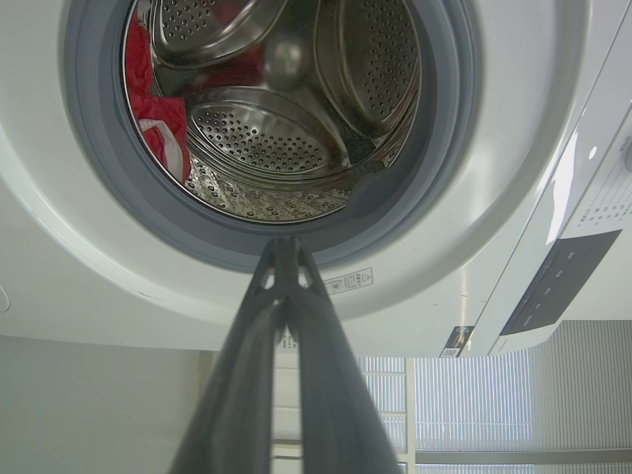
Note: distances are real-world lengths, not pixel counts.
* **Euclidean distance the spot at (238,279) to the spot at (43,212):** 21.6 centimetres
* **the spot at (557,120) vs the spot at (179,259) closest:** the spot at (557,120)
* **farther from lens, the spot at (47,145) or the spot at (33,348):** the spot at (33,348)
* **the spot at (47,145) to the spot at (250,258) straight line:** 22.8 centimetres
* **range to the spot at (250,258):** 36.3 centimetres
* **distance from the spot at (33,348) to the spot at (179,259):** 48.1 centimetres
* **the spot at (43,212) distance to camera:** 31.1 centimetres
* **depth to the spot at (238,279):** 37.2 centimetres
